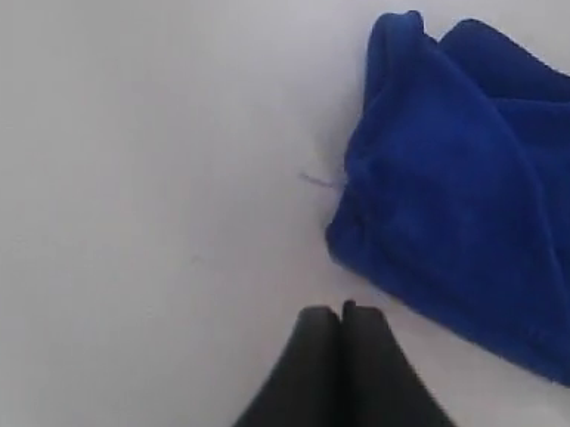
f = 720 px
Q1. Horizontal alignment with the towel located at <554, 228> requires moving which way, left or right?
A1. right

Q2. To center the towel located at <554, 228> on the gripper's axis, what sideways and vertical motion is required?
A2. right: 10 cm, then down: 7 cm

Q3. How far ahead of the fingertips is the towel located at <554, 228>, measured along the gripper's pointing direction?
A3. roughly 20 cm

